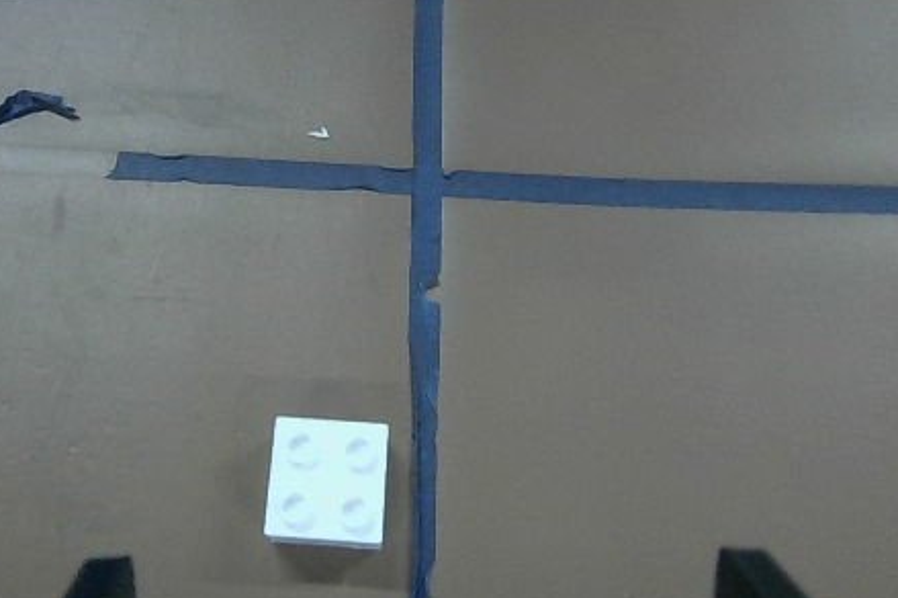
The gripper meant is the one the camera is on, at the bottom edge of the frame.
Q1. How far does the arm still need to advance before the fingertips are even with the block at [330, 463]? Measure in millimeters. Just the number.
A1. 95

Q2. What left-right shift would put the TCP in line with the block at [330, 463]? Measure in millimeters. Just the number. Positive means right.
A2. -17

